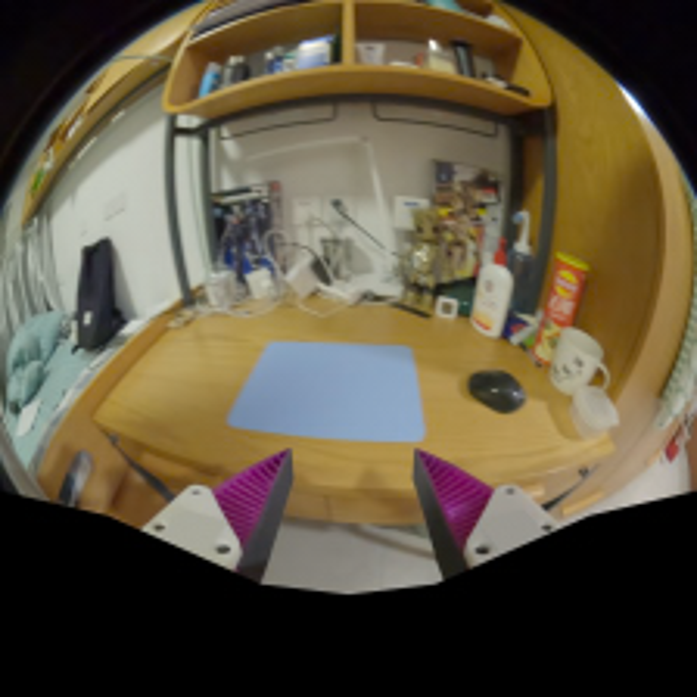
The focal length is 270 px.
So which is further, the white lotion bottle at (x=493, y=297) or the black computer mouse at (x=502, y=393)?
the white lotion bottle

